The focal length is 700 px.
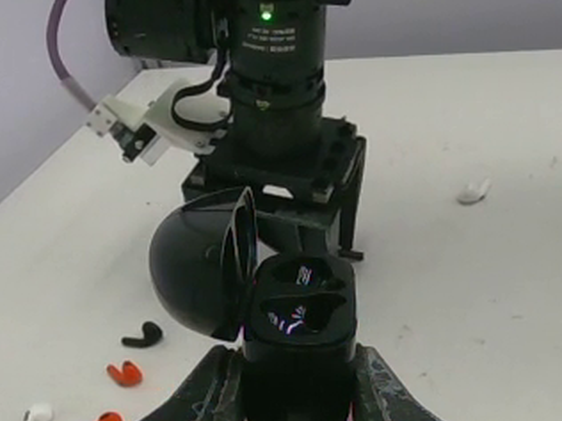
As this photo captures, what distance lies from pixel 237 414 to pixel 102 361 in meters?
0.407

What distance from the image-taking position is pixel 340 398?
0.122 m

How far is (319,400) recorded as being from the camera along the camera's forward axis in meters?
0.120

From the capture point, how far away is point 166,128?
0.471 metres

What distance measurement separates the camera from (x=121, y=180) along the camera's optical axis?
709 millimetres

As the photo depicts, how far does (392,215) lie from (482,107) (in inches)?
6.76

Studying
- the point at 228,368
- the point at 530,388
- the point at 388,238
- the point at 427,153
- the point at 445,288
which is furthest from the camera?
the point at 427,153

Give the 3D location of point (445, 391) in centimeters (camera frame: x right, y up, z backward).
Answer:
(9.7, -10.6, -39.9)

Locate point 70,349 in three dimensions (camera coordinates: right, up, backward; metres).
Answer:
(-0.157, -0.103, -0.515)

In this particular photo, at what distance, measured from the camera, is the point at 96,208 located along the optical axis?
26.54 inches

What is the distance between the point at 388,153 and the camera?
2.052 feet

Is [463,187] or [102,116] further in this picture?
[463,187]

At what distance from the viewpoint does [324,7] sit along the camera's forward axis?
399 mm

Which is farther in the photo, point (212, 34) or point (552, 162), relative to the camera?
point (552, 162)

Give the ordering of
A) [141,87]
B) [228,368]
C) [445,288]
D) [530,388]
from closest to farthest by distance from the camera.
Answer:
1. [228,368]
2. [530,388]
3. [445,288]
4. [141,87]

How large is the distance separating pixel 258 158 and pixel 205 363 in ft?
1.005

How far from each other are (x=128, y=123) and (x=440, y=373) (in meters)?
0.262

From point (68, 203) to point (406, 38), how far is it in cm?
41.5

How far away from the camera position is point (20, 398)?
1.593 feet

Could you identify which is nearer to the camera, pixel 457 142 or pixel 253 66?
pixel 253 66

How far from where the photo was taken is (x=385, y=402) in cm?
10.6

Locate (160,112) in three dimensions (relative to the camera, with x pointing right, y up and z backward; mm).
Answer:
(-80, 64, -477)

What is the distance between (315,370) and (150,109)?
384 millimetres
